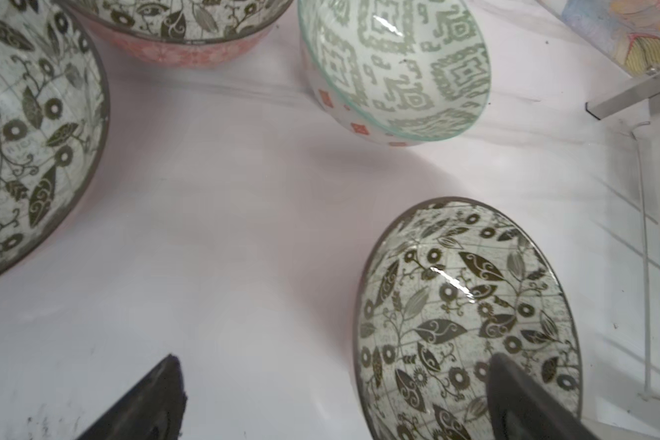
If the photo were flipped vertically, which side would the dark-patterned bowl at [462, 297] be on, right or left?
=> Right.
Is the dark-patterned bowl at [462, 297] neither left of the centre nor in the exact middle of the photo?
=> Yes.
